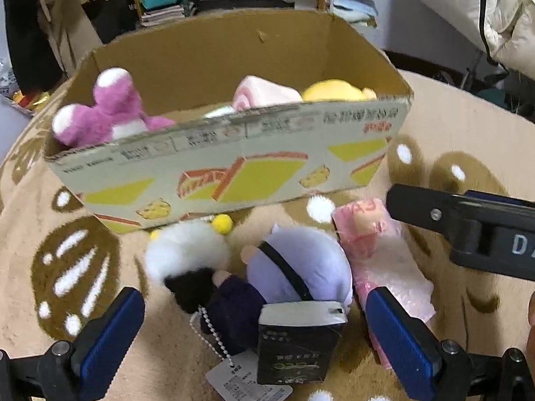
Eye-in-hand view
**Question:** Tell me the actual length of the white fluffy plush located at <187, 245>. Reply in plain English.
**Answer:** About 58 millimetres, I think.

**Question:** Any idea how far the pink plush located at <116, 117> is from the patterned blanket located at <38, 267>? Reply in plain English.
**Answer:** I'd say 175 millimetres.

